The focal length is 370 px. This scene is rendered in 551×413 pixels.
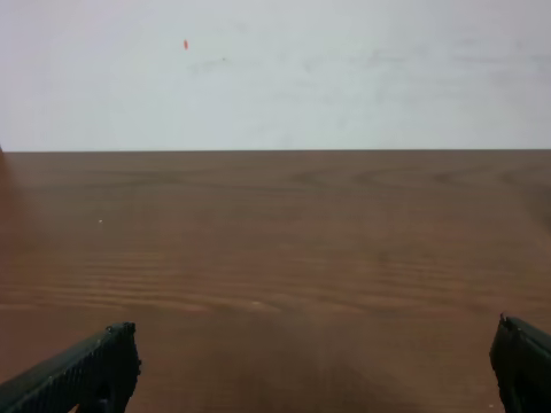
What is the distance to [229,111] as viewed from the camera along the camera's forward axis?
59.8cm

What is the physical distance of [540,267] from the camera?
1.118ft

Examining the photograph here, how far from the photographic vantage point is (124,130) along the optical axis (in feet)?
2.088

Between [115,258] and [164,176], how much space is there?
19.0 cm

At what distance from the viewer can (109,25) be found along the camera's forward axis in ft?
1.806

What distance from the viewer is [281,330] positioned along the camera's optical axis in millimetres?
305

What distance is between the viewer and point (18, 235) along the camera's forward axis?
1.503 ft

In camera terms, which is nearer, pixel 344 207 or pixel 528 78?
pixel 344 207

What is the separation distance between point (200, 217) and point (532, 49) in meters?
0.513

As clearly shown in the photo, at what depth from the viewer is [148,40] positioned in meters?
0.554

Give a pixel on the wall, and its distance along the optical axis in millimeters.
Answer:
(305, 69), 548 millimeters

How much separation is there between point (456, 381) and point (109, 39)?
603mm

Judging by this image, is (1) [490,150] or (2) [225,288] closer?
(2) [225,288]

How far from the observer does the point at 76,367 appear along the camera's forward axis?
0.079 m

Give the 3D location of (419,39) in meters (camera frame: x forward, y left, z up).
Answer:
(0.507, -0.203, 0.235)

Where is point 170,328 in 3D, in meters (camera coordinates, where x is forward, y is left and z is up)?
(0.318, 0.087, -0.102)

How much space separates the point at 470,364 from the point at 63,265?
39.1cm

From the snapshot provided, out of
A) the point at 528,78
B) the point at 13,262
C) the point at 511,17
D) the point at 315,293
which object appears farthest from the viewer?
the point at 528,78
